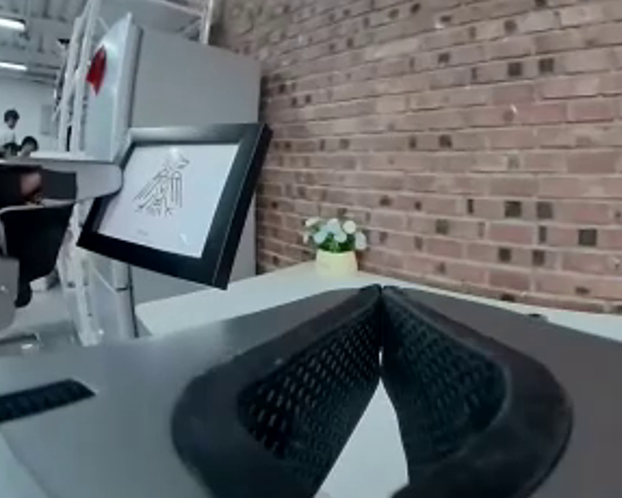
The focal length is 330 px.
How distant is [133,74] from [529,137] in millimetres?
1135

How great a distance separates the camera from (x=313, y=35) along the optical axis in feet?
3.41

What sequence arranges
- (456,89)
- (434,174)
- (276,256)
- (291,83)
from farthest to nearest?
(276,256)
(291,83)
(434,174)
(456,89)

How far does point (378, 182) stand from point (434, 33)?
47.8cm

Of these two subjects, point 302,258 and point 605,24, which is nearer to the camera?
point 605,24

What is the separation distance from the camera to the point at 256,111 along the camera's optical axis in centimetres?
123.6

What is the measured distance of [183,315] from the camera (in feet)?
2.53

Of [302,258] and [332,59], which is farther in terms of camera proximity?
[302,258]

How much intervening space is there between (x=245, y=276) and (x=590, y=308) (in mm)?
1172

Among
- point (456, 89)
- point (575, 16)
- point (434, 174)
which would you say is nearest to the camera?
point (575, 16)

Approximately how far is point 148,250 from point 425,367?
0.22m

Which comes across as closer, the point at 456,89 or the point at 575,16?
the point at 575,16

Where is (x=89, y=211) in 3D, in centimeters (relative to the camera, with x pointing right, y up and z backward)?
(-20.0, 2.2, -28.5)

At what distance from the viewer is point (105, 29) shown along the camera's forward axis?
119.1cm

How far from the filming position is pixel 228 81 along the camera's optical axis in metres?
1.11

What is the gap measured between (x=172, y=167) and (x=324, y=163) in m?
0.91

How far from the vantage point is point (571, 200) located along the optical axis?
0.59m

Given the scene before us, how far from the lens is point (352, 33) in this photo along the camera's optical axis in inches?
35.95

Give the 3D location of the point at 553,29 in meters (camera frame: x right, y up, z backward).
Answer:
(0.554, 0.475, -0.499)

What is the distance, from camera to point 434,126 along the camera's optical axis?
79.2 centimetres

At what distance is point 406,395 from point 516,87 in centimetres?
79.0

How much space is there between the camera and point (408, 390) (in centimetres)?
10.6

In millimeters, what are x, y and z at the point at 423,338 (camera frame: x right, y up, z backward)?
(31, -27, -96)
